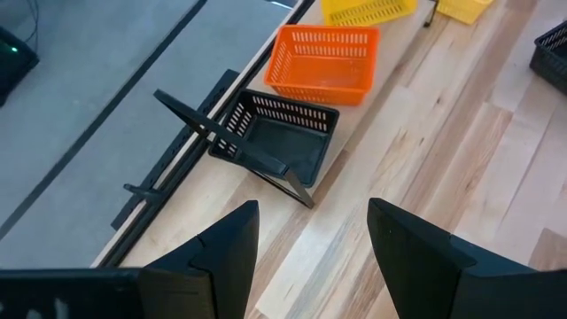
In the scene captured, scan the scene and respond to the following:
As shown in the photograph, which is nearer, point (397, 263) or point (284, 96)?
point (397, 263)

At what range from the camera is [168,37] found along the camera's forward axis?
6.325ft

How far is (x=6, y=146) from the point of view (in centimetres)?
186.5

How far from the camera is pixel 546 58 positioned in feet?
1.355

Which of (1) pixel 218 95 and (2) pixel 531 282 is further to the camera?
(1) pixel 218 95

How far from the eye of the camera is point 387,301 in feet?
1.226

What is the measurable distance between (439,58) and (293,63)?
0.825ft

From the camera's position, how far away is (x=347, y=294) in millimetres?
387

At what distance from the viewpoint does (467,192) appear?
15.83 inches

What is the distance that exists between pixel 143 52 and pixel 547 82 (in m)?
2.117

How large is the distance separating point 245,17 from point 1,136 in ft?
5.980

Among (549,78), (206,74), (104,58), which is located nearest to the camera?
(549,78)

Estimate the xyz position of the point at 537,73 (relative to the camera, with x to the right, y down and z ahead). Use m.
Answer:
(0.389, -0.139, 0.440)

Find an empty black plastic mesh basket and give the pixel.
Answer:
[279,141]

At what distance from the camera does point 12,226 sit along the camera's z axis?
1623 mm

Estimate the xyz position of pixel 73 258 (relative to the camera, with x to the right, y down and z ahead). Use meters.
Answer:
(-1.093, 0.493, 1.461)

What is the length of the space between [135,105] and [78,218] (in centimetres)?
71.8

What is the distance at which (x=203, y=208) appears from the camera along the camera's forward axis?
477 mm
